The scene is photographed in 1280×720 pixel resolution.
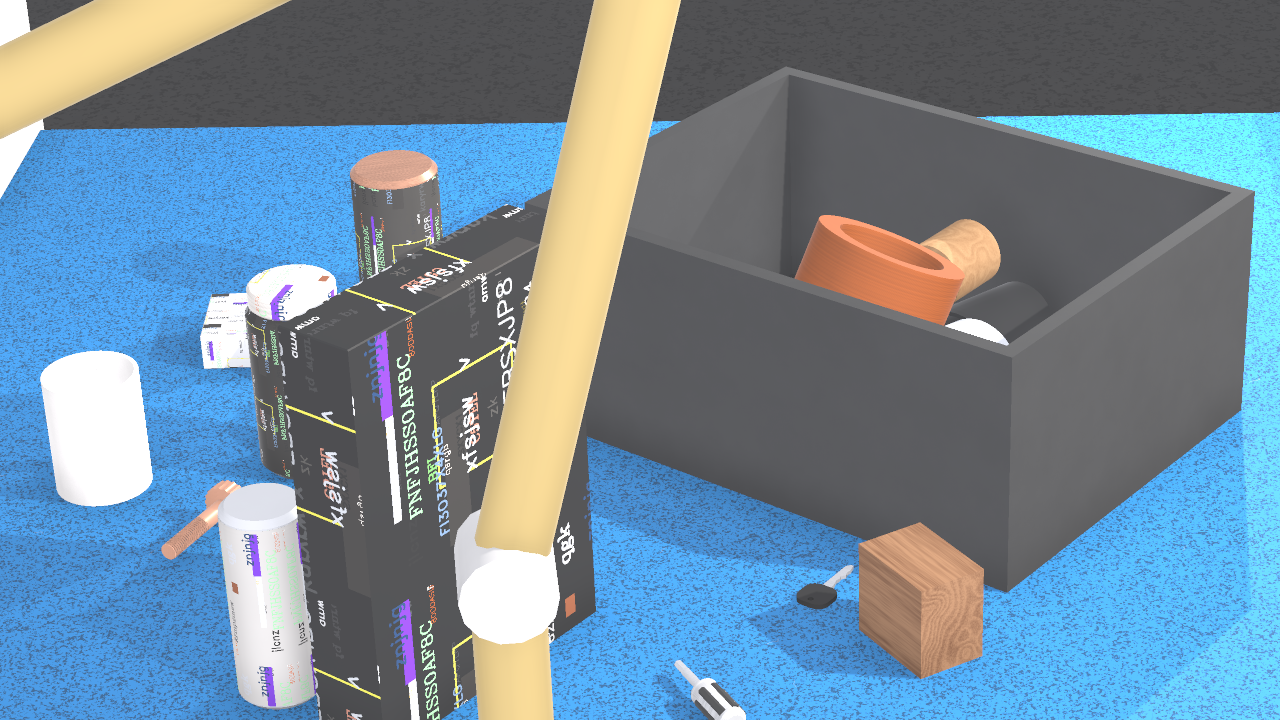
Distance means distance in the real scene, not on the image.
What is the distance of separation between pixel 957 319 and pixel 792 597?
0.33m

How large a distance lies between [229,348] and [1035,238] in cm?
60.0

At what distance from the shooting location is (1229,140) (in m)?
2.53

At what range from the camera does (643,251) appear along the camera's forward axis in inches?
79.12

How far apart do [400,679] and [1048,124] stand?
1.03 meters

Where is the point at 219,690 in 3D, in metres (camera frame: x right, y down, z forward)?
(-0.260, 0.204, 1.850)

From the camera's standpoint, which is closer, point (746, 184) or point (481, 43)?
point (746, 184)

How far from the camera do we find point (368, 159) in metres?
2.26

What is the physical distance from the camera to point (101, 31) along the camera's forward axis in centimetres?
148.7

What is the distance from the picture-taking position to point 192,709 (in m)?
1.83

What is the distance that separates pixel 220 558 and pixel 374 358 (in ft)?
1.21

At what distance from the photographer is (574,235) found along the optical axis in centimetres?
152.9

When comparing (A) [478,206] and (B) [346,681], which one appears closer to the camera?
(B) [346,681]

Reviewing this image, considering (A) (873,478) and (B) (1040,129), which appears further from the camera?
(B) (1040,129)

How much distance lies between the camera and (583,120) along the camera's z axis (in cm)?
150.6

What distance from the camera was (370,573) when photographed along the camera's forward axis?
1719 mm

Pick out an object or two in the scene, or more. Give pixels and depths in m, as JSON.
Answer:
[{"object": "mug", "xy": [96, 428], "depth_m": 2.030}, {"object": "box", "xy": [412, 466], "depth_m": 1.724}]

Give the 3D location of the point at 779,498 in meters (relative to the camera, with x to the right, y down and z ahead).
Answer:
(0.094, 0.093, 2.017)
